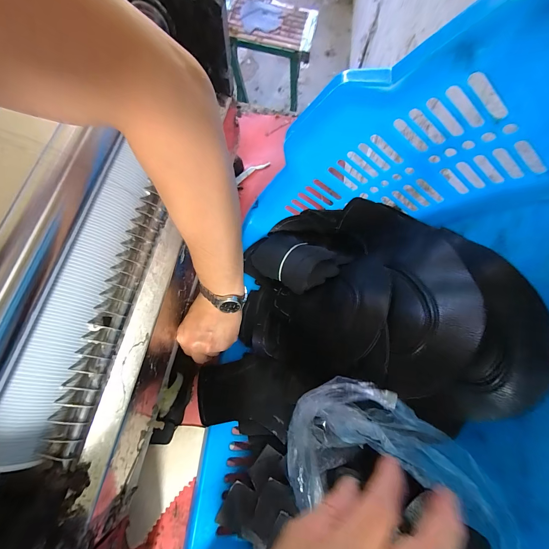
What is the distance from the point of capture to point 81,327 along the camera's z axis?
0.243m

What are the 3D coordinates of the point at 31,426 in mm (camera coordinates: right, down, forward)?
(-187, 117, 212)

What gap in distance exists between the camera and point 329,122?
11.07 inches

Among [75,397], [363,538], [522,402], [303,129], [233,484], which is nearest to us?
[363,538]

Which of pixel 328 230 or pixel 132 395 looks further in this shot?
pixel 328 230

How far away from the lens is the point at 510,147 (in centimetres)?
24.2

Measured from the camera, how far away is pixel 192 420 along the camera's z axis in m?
0.370

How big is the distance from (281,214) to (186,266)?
16.3cm

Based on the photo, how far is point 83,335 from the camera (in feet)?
0.798

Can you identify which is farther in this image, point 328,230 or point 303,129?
point 328,230

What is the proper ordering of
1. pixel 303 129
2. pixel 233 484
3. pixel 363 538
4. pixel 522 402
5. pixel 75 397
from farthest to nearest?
1. pixel 233 484
2. pixel 303 129
3. pixel 75 397
4. pixel 522 402
5. pixel 363 538

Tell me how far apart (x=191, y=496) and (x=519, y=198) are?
498mm

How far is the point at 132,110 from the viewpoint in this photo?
158mm

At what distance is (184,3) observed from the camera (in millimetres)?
289

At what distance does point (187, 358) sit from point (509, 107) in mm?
434

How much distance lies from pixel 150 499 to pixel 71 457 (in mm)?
170

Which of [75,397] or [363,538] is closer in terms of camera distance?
[363,538]

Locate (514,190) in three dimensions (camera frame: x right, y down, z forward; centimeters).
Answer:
(24.3, -8.5, 27.8)

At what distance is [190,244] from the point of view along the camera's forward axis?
0.262 metres

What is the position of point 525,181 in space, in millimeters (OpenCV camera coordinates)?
(245, -91, 268)

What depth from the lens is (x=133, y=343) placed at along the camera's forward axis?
0.872 ft

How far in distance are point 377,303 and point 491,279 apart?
0.094 meters

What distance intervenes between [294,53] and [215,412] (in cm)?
116.9
